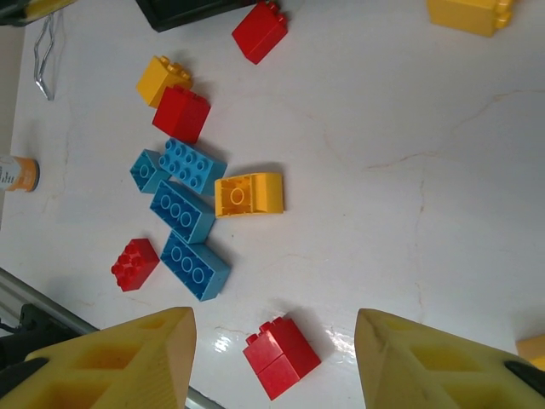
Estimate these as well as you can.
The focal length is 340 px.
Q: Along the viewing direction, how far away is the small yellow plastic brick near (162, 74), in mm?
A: 310 mm
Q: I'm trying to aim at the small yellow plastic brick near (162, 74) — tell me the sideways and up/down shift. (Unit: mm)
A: left 105 mm, up 41 mm
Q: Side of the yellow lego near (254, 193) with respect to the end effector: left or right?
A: left
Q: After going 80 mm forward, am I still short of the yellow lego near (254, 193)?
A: yes
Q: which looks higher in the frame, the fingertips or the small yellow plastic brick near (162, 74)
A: the small yellow plastic brick near (162, 74)
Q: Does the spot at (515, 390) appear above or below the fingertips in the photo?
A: below
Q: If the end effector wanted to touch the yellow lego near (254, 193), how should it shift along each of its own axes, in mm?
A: left 16 mm, down 36 mm, forward 165 mm
